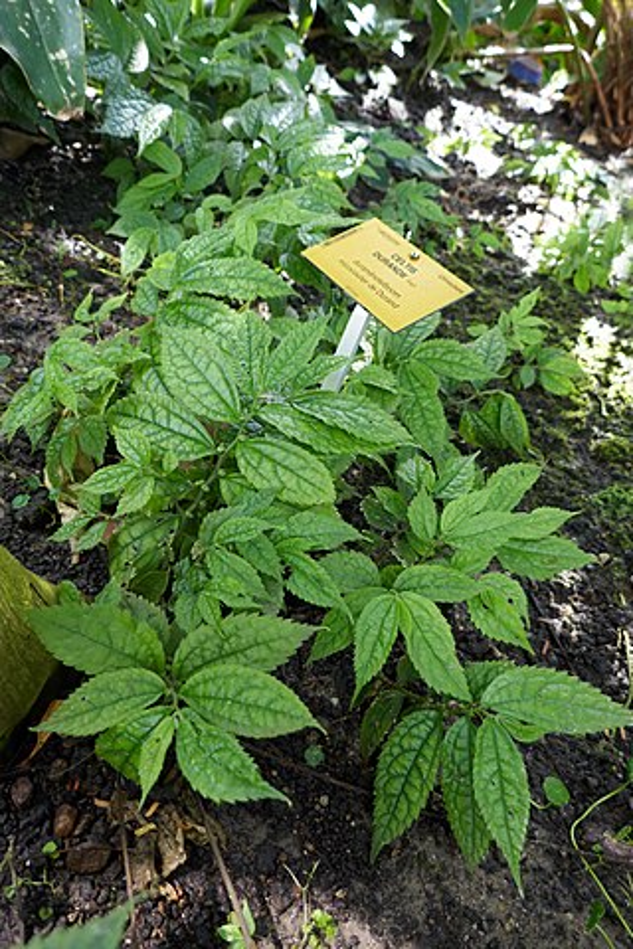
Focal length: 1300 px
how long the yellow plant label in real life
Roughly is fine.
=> 10 centimeters
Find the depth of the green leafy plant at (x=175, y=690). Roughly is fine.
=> 74 centimeters
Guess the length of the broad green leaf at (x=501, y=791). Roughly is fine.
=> 10 centimeters
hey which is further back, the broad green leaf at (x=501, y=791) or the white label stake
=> the white label stake
